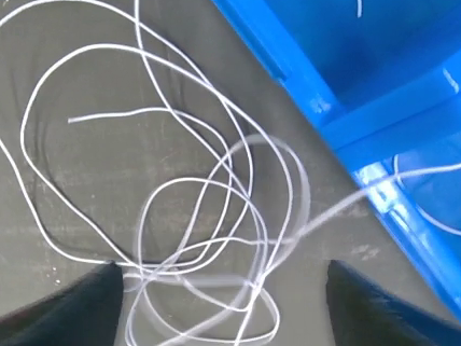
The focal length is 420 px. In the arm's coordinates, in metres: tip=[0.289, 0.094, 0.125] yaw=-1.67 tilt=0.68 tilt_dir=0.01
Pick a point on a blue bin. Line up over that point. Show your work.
Blue bin: pixel (456, 67)
Going straight down, the gripper lands at: (242, 210)
Gap right in the image ≈ 0.072 m
Gap up in the image ≈ 0.067 m
Image right, in the arm's axes = (cos(yaw), sin(yaw)) = (cos(-1.67), sin(-1.67)) = (-0.099, -0.995)
Image up, in the arm's axes = (-sin(yaw), cos(yaw)) = (0.995, -0.099)
Move = gap right * image right + gap up * image up = 0.072 * (-0.099, -0.995) + 0.067 * (0.995, -0.099) = (0.060, -0.078) m
Target = tip + move = (0.289, 0.094) + (0.060, -0.078) = (0.349, 0.016) m
Length of the move = sqrt(0.060^2 + (-0.078)^2) = 0.098 m
Lined up already (within 0.02 m)? 0.098 >= 0.02, so no
